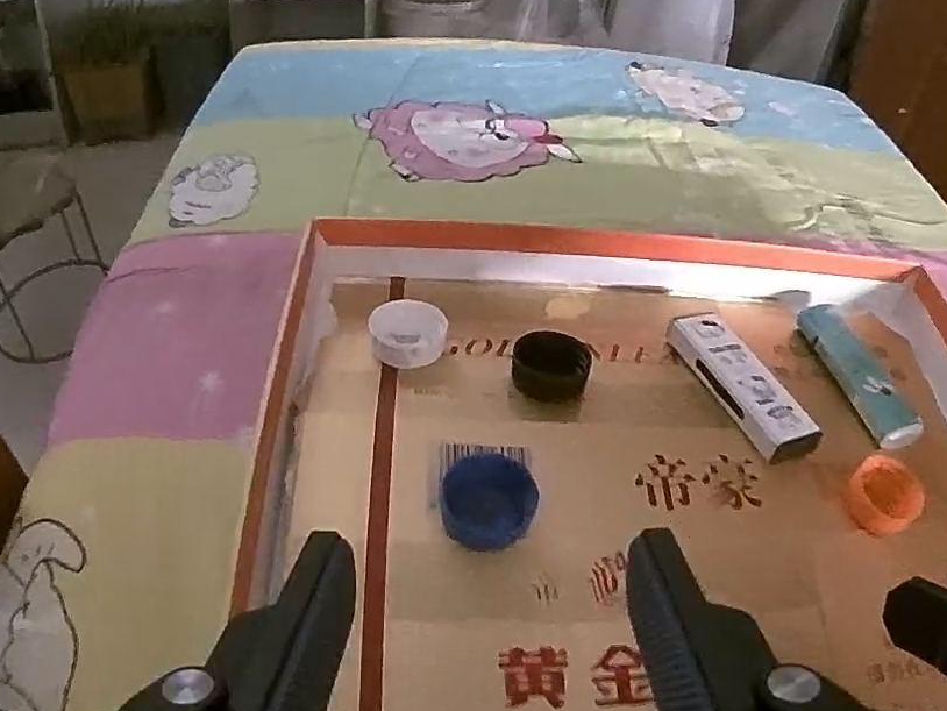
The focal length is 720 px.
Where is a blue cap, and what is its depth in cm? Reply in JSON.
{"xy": [488, 492], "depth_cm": 21.9}
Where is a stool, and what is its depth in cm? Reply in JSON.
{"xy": [22, 192], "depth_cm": 98.4}
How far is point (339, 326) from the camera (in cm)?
28.8
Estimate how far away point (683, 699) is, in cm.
8.5
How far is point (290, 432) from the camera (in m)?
0.24
